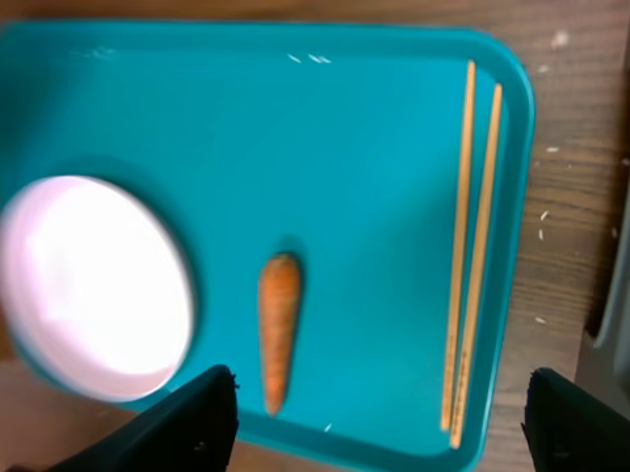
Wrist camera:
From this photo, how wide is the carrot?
Maybe 2.3 cm.
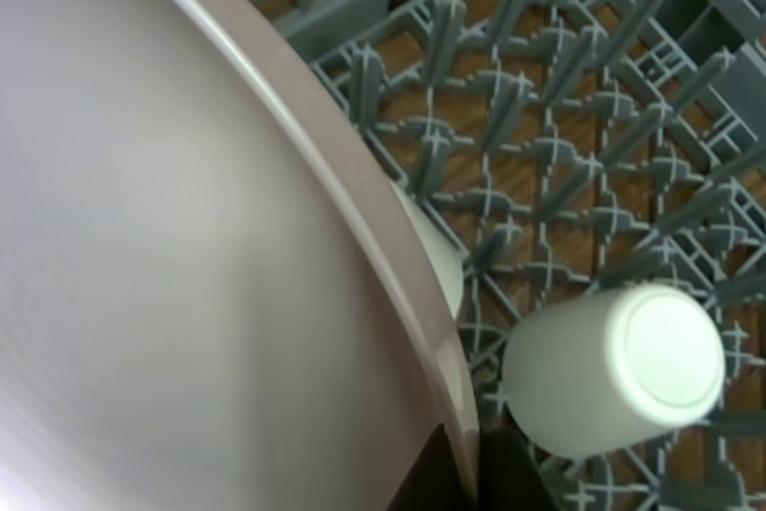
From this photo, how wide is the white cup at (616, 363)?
Maybe 6.3 cm.
